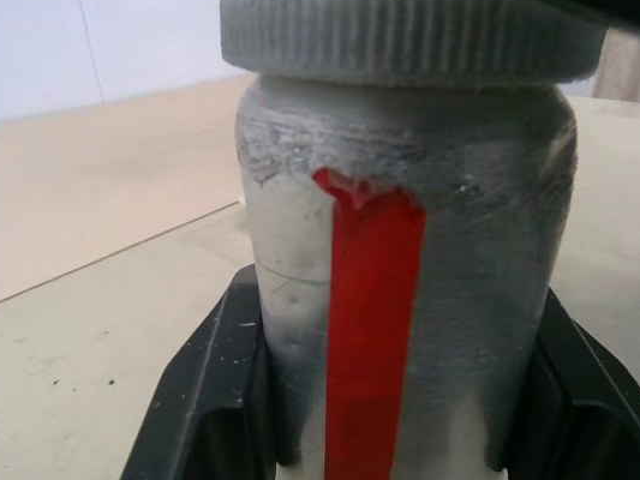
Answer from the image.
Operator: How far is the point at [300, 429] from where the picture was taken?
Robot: 6.8 centimetres
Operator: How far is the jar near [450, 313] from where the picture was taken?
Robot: 5.6 centimetres
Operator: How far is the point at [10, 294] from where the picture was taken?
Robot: 23.4 centimetres
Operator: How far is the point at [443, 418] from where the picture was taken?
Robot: 6.2 centimetres
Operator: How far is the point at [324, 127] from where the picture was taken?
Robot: 5.5 centimetres
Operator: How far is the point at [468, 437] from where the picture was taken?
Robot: 6.5 centimetres
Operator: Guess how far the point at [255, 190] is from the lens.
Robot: 6.1 centimetres
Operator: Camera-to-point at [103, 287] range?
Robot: 24.1 centimetres
